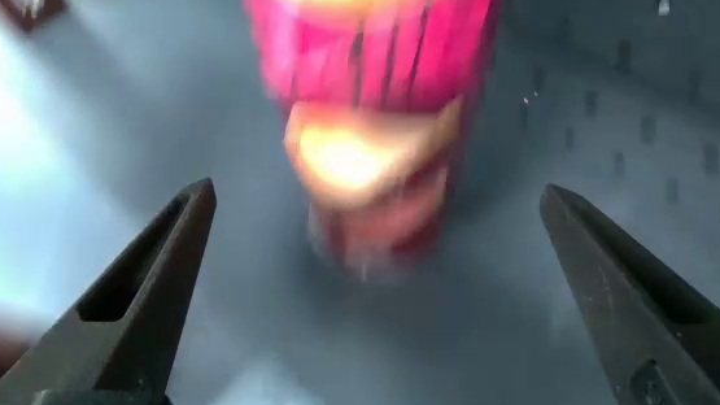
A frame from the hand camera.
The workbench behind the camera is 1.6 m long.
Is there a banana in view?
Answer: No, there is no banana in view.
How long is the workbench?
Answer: The workbench is 1.6 m long.
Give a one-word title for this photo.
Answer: Gripper
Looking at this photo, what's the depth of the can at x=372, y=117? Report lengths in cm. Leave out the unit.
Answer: 13.1
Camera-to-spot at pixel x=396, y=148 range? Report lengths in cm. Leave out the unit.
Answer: 14.1
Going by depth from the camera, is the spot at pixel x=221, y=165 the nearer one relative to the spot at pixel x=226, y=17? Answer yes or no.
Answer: yes
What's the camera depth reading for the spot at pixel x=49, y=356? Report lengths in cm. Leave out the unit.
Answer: 6.6
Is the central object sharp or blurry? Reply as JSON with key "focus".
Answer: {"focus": "blurry"}
